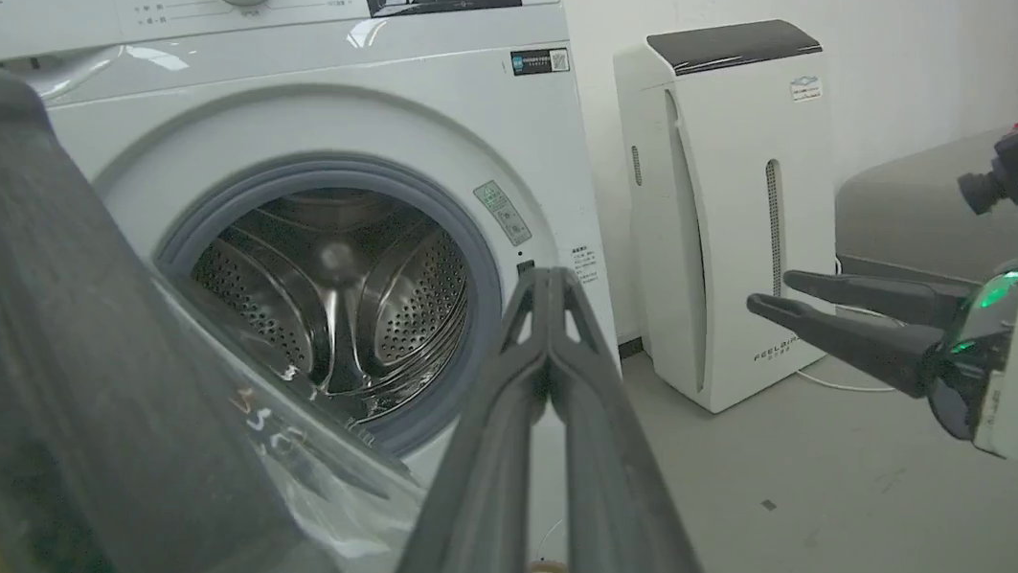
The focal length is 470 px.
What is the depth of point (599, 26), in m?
1.03
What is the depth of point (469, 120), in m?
0.47
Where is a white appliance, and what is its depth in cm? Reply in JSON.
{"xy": [721, 96], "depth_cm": 78.6}
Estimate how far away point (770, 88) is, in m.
0.83
